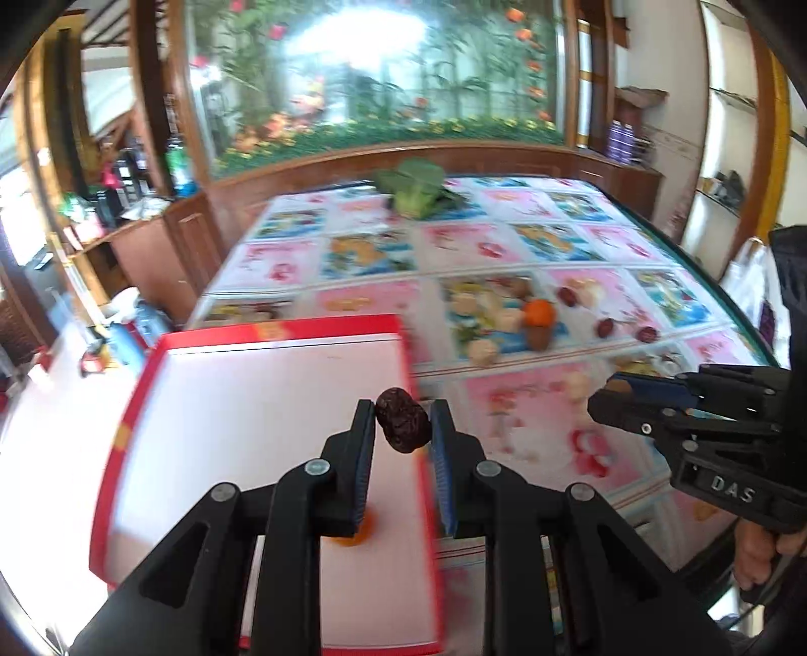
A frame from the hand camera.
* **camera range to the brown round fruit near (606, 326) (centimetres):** 26.5
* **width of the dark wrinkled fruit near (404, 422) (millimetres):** 17
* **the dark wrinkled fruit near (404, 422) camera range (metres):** 0.112
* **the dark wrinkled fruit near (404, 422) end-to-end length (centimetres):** 2.5
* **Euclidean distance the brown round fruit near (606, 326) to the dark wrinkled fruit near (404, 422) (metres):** 0.261
